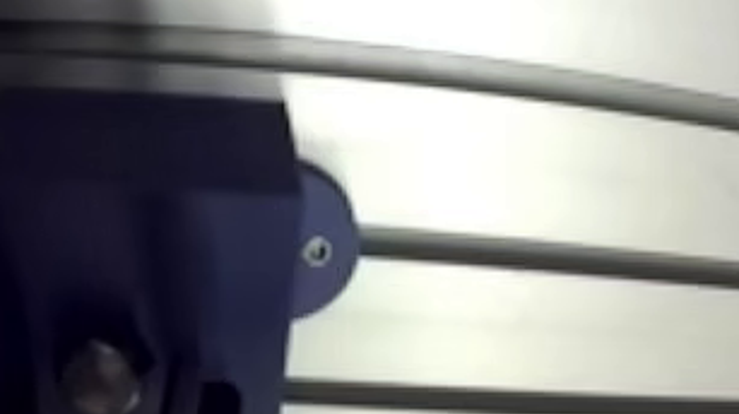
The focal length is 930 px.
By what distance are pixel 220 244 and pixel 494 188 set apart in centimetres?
10.0

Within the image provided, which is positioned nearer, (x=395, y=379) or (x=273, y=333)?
(x=273, y=333)

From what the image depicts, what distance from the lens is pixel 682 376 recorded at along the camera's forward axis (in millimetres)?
285

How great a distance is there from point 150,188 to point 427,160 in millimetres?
94

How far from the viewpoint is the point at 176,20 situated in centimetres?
22.3

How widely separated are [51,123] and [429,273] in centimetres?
11.3

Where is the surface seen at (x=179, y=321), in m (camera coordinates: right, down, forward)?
(-0.037, 0.022, 0.178)

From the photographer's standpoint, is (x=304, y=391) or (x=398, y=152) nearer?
(x=398, y=152)

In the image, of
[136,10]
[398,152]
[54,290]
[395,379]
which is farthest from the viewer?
[395,379]

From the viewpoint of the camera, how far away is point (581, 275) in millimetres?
267

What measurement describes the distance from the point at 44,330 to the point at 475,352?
13.8 cm

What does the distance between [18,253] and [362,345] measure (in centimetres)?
12.1

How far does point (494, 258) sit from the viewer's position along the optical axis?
26.6cm

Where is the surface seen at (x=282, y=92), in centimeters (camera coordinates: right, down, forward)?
(-2.2, -2.9, 23.5)

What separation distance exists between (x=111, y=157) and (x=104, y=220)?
0.71 inches

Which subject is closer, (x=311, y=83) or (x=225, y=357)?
(x=225, y=357)

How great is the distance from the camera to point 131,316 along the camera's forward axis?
0.579 ft

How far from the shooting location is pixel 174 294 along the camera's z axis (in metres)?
0.177

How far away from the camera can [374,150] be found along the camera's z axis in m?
0.244

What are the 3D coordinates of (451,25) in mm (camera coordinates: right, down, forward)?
(21, -47, 234)

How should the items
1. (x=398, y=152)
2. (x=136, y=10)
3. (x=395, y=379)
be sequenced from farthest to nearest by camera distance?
(x=395, y=379), (x=398, y=152), (x=136, y=10)

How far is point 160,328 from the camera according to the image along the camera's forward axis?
0.178 metres

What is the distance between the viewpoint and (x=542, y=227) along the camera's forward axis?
0.258 meters
